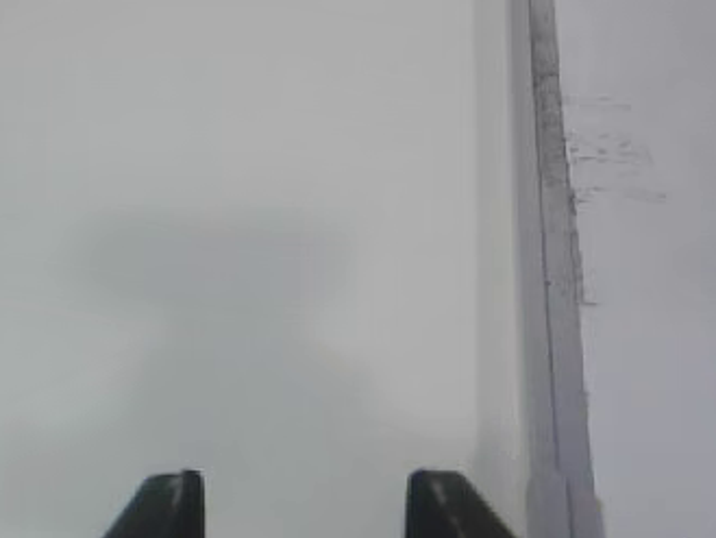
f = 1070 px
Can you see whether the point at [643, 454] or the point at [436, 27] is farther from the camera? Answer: the point at [436, 27]
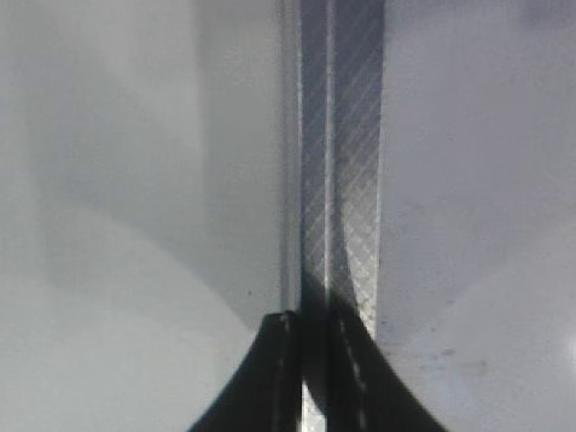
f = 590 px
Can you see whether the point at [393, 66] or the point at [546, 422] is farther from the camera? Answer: the point at [546, 422]
